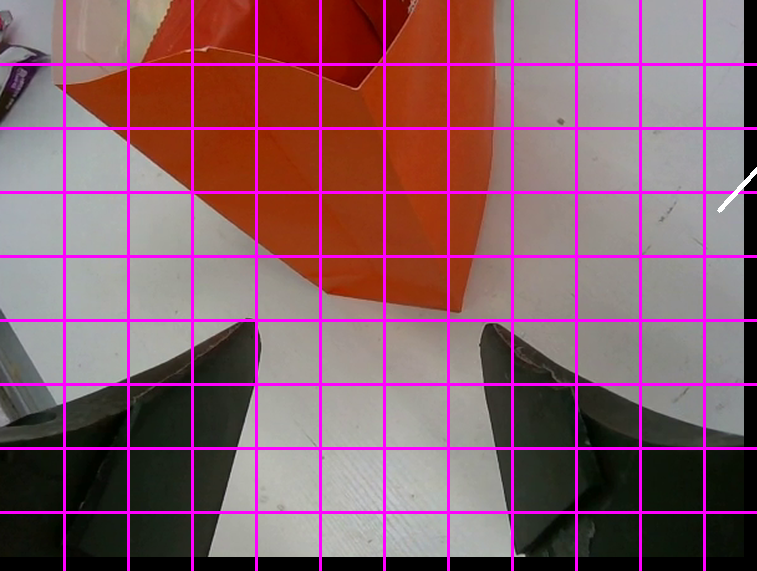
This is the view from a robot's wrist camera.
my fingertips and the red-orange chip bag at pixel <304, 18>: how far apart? 5.4 inches
